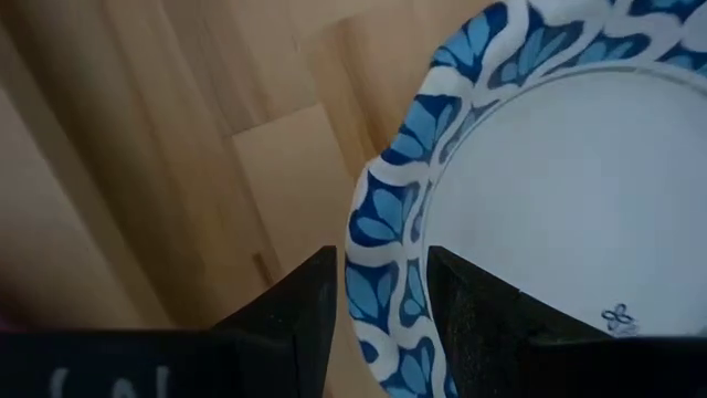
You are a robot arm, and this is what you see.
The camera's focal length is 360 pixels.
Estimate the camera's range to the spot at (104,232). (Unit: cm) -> 11.6 centimetres
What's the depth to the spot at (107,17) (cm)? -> 14.3 centimetres
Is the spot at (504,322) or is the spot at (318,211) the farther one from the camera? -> The spot at (318,211)
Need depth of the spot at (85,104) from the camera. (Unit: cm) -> 14.9 centimetres
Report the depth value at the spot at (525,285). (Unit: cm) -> 14.7 centimetres
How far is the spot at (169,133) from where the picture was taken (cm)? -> 14.9 centimetres
